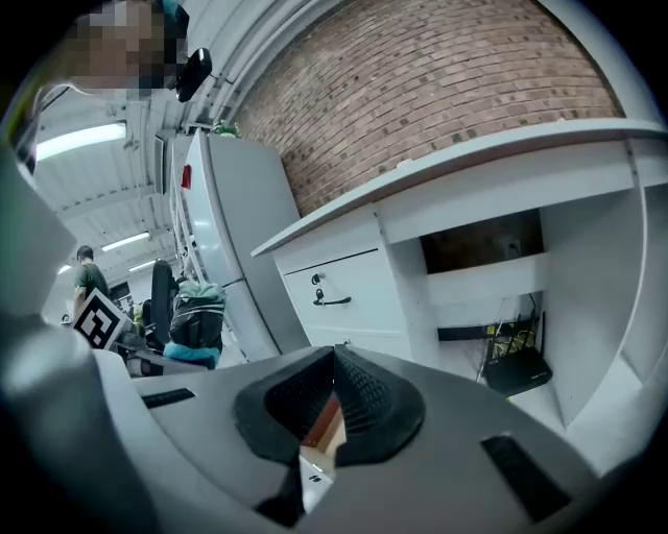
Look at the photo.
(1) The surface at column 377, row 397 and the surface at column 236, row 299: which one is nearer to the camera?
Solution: The surface at column 377, row 397
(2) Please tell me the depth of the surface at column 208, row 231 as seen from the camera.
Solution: Approx. 25.2 inches
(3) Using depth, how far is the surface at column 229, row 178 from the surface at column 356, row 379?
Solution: Approx. 36.3 inches
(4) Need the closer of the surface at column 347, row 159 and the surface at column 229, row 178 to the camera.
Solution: The surface at column 229, row 178
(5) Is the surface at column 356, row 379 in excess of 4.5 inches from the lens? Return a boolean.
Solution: False
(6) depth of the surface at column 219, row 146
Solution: Approx. 23.3 inches
